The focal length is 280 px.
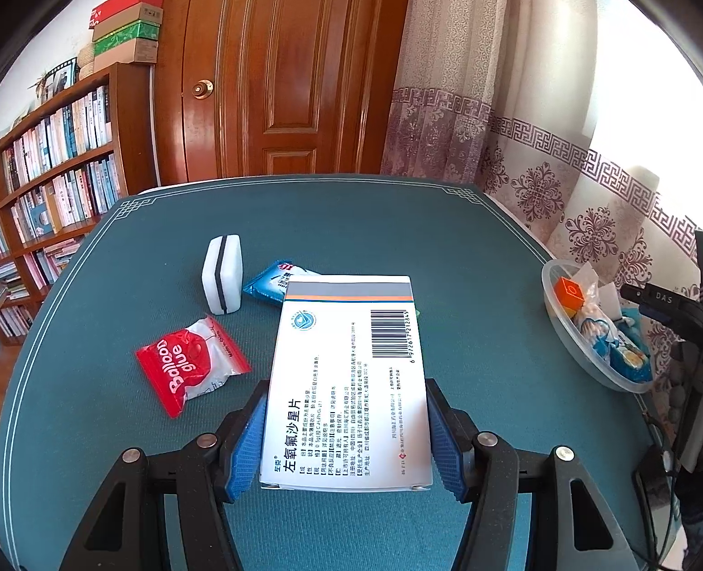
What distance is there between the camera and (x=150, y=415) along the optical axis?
147mm

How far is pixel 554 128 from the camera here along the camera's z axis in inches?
15.65

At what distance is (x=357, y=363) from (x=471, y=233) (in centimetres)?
36.4

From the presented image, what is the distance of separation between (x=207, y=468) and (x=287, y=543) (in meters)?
0.106

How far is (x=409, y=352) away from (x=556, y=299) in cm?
24.1

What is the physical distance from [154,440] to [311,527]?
0.393 ft

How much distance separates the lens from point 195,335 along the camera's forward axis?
0.179 metres

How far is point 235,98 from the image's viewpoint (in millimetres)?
723

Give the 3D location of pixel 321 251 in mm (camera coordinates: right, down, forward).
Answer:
(-34, -39, 314)

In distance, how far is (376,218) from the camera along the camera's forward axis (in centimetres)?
38.9

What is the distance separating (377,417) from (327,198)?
377 mm

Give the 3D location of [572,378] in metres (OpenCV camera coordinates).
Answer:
(0.231, 0.089, 0.211)

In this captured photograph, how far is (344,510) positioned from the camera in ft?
0.409

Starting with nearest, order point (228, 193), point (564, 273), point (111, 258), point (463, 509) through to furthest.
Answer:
point (463, 509) < point (111, 258) < point (564, 273) < point (228, 193)

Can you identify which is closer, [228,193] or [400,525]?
[400,525]

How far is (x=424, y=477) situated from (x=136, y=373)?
0.724 feet

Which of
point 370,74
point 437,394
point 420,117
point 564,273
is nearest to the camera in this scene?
point 437,394

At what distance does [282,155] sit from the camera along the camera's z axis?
897 millimetres

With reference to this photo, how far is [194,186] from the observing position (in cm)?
43.4

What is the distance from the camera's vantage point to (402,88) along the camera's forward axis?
2.042 feet

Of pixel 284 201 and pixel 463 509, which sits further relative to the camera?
pixel 284 201

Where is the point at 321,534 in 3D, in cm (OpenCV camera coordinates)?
(-1.7, 14.0, 11.1)

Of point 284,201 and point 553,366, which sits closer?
point 553,366
